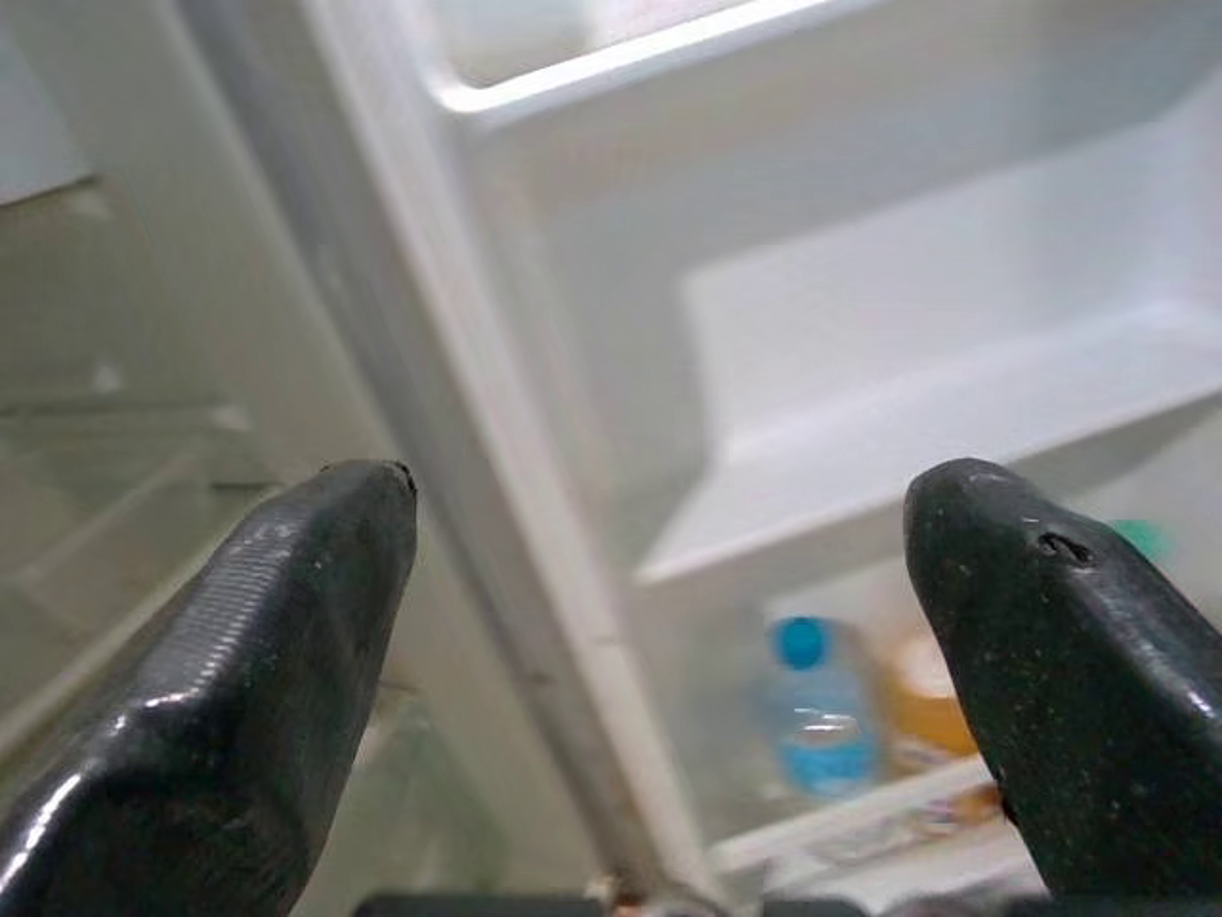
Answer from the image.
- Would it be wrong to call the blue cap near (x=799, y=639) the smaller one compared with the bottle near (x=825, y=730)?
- no
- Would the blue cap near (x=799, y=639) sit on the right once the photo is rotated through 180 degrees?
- no
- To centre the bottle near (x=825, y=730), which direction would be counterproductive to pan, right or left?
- left
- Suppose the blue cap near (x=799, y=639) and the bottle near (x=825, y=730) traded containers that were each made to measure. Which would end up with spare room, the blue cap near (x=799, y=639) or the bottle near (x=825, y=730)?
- the blue cap
